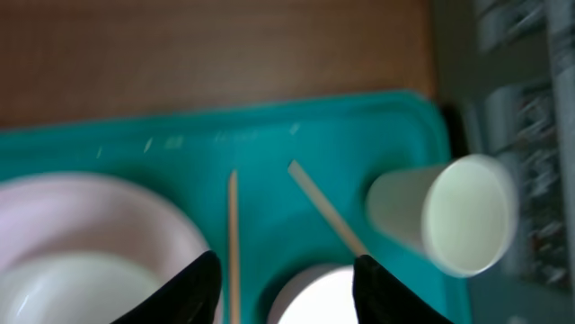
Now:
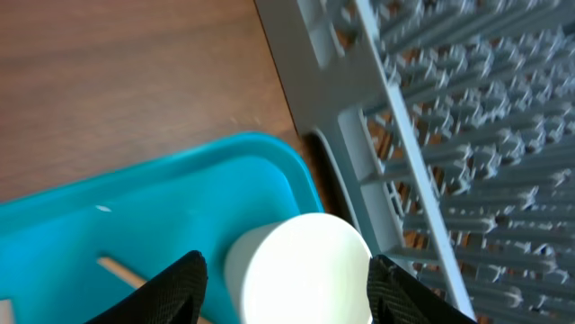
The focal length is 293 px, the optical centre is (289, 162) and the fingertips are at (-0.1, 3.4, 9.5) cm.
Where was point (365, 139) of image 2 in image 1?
[514, 115]
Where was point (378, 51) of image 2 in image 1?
[554, 46]
